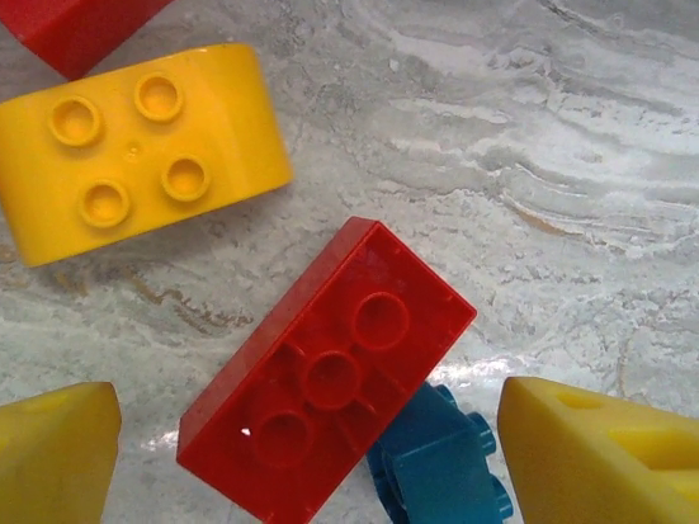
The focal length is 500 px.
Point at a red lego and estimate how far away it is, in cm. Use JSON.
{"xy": [294, 410], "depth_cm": 9.9}
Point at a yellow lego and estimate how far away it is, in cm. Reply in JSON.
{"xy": [105, 159], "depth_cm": 9.5}
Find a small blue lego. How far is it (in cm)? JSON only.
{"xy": [426, 461], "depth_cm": 10.3}
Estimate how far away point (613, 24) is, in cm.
13.6
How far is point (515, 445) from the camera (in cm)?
8.7
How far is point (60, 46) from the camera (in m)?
0.091
